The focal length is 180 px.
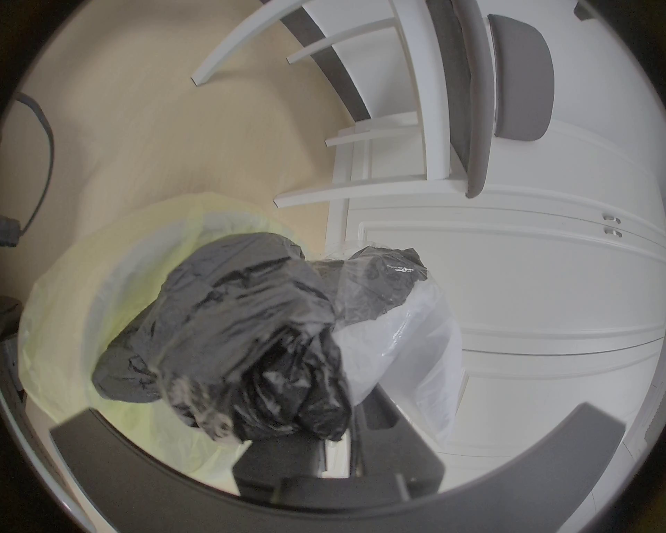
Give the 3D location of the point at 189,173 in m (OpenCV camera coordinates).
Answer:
(-0.252, -0.162, 0.239)

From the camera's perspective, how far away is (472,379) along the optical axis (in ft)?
1.244

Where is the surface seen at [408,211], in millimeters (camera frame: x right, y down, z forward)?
(229, -166, 508)

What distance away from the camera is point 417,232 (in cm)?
49.4

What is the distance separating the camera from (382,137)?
552mm

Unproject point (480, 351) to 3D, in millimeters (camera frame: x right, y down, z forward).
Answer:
(407, 233, 380)

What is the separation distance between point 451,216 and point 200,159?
615 mm

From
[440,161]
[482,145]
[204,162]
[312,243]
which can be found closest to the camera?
[482,145]

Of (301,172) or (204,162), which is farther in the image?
(301,172)

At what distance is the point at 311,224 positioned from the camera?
22.88 inches

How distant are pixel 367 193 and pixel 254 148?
0.942 feet

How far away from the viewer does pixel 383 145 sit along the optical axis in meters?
0.552

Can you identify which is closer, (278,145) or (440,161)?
(440,161)

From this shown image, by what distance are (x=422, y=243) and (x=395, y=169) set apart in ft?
0.867

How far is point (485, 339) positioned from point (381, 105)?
1.030 metres

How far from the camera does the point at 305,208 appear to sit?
547mm

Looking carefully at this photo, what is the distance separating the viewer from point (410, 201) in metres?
0.508

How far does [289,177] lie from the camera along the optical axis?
1.541 ft

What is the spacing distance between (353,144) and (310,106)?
0.215m

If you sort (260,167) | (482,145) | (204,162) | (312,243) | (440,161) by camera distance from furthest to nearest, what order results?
(312,243) → (260,167) → (204,162) → (440,161) → (482,145)

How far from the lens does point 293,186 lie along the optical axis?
492 millimetres

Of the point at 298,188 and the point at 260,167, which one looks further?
the point at 298,188

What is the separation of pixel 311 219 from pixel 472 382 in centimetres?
70.8
